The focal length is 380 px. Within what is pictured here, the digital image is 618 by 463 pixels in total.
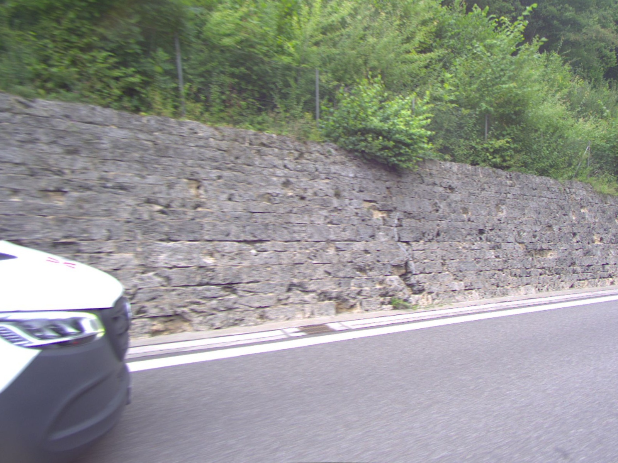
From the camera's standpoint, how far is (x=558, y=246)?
1021 cm

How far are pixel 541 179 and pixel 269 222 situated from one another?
859cm

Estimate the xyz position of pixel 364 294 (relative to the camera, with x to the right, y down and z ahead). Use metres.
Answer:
(1.02, 1.11, 6.95)

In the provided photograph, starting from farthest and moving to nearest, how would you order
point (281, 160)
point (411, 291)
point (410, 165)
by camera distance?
point (410, 165) → point (411, 291) → point (281, 160)

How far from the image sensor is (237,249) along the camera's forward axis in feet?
19.8

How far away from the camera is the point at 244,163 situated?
6.50 meters

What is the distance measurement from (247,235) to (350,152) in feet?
9.16

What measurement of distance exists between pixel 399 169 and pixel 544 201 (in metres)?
5.27

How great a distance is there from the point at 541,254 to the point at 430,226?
4.02 meters

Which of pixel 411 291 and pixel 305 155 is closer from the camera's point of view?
pixel 305 155

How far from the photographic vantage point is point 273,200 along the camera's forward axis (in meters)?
6.57

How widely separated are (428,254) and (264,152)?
395cm

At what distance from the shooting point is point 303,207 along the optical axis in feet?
22.4

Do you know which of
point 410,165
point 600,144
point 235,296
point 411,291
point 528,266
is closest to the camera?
point 235,296

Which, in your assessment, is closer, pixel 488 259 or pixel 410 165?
pixel 410 165

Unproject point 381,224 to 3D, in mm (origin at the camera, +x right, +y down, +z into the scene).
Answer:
(1438, -130, 7481)

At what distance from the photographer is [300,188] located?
6889mm

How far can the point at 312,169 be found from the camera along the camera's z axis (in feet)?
23.2

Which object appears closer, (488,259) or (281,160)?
(281,160)

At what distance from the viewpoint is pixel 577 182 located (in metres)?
11.6

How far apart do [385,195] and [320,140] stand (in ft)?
5.80

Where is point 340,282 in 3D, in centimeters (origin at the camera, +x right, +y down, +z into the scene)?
(57, 87, 672)

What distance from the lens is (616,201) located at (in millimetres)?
12497
